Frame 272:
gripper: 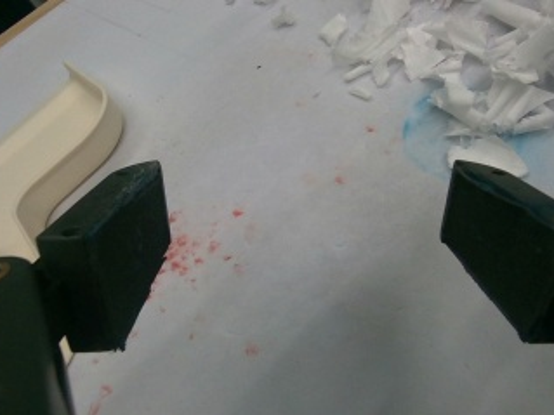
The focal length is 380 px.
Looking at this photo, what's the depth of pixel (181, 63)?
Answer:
About 24.2cm.
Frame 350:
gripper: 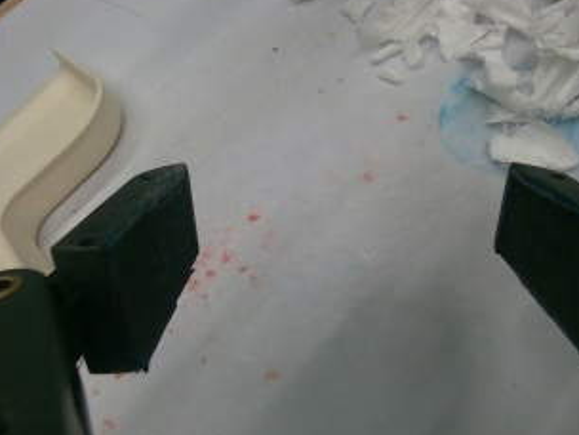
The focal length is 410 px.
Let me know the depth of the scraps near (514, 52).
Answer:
About 15.2cm.
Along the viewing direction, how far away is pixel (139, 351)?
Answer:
About 7.9cm.
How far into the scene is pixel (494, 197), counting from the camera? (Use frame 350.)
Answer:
About 12.9cm.
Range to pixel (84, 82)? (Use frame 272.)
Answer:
About 23.7cm.
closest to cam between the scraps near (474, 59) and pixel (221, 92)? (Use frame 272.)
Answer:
The scraps near (474, 59).
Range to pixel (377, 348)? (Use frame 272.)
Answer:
About 11.9cm.
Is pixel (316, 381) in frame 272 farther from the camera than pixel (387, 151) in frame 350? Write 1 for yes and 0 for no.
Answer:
0
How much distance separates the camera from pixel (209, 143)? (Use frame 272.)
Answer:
About 19.3cm.
